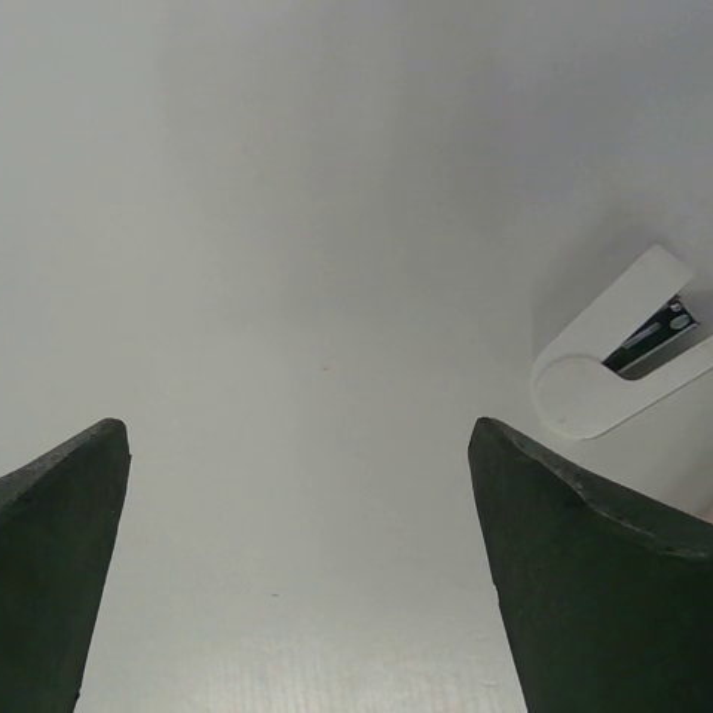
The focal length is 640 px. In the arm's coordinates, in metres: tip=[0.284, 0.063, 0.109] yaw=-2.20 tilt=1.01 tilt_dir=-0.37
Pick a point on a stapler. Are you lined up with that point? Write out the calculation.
Stapler: at (636, 349)
Where the gripper would land if it went straight down: (402, 416)
Error right in the picture ≈ 0.079 m
Error up in the picture ≈ 0.022 m
Picture right, in the arm's axes = (cos(yaw), sin(yaw)) = (cos(-2.20), sin(-2.20)) = (-0.589, -0.808)
Picture up, in the arm's axes = (-sin(yaw), cos(yaw)) = (0.808, -0.589)
Move = error right · picture right + error up · picture up = 0.079 · (-0.589, -0.808) + 0.022 · (0.808, -0.589) = (-0.029, -0.077) m
Goal = tip + move = (0.284, 0.063) + (-0.029, -0.077) = (0.255, -0.014) m
Length of the move = √((-0.029)² + (-0.077)²) = 0.082 m
Lined up (within 0.02 m)? 0.082 ≥ 0.02, so no
